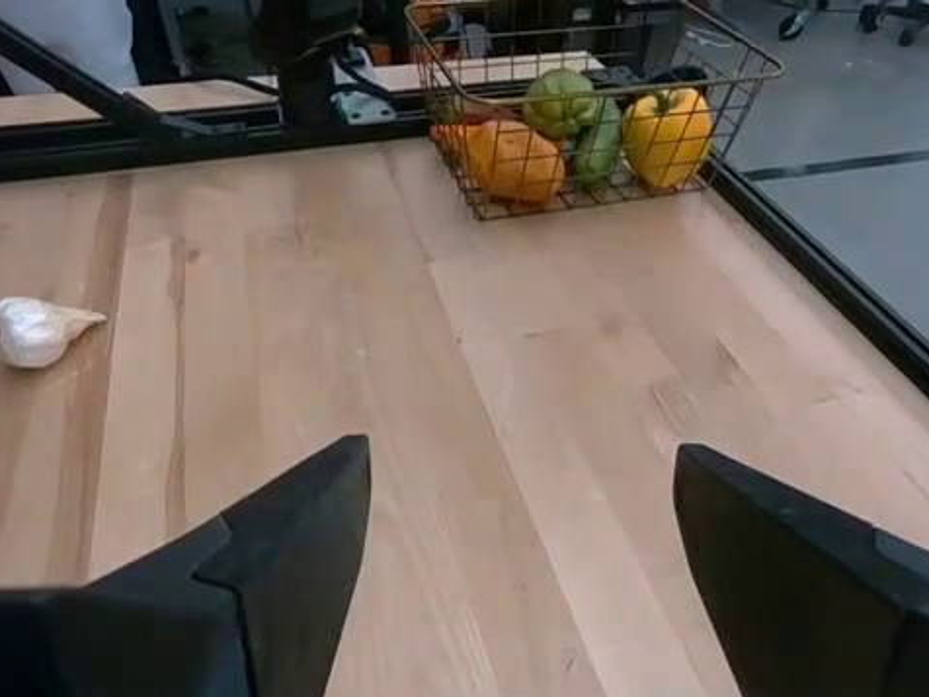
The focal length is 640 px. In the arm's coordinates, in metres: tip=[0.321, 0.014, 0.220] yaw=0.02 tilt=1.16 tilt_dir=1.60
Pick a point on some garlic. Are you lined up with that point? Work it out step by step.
Garlic: pixel (34, 325)
Spot straight below the gripper: below the picture
Error right in the picture ≈ -0.294 m
Error up in the picture ≈ 0.231 m
Picture right, in the arm's axes = (cos(yaw), sin(yaw)) = (cos(0.02), sin(0.02)) = (1.000, 0.020)
Picture up, in the arm's axes = (-sin(yaw), cos(yaw)) = (-0.020, 1.000)
Move = error right · picture right + error up · picture up = -0.294 · (1.000, 0.020) + 0.231 · (-0.020, 1.000) = (-0.299, 0.225) m
New position = tip + move = (0.321, 0.014) + (-0.299, 0.225) = (0.022, 0.239) m
Distance to move = √((-0.299)² + 0.225²) = 0.374 m
Lined up (within 0.02 m)? 0.374 ≥ 0.02, so no
